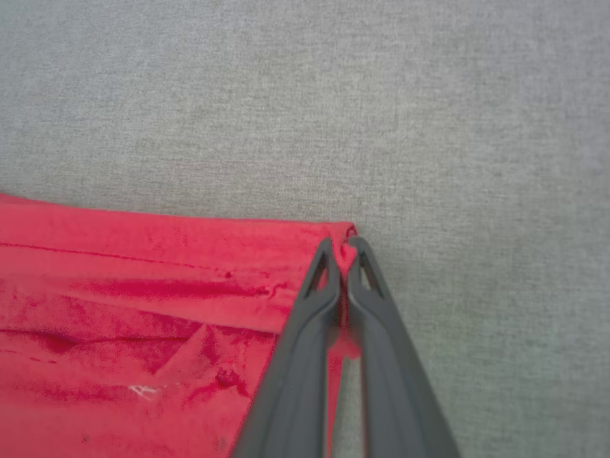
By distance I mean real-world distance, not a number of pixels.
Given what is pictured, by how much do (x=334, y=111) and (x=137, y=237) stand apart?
11.2cm

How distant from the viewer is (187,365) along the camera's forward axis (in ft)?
0.498

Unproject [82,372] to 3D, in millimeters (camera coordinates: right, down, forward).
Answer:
(-105, 68, 166)

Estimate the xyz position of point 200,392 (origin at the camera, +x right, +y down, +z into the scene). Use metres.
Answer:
(-0.045, 0.071, 0.149)

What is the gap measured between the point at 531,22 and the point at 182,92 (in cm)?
18.6

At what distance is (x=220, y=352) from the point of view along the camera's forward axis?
0.149m

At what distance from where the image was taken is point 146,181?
0.185 m

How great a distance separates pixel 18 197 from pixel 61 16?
14.1cm

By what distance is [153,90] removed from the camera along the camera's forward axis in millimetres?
200

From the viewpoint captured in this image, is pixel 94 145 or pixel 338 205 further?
pixel 94 145

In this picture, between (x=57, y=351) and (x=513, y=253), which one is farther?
(x=57, y=351)

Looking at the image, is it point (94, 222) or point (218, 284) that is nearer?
point (218, 284)

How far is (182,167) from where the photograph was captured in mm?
181

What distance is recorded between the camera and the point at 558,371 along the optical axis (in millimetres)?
120

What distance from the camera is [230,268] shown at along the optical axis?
0.149 m

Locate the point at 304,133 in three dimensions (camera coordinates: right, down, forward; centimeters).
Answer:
(0.0, -4.7, 16.6)

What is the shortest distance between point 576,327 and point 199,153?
0.189 meters

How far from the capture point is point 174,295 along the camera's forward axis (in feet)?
0.511

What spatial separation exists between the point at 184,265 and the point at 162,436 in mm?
75

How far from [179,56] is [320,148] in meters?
0.109

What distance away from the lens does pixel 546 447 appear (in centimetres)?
11.7
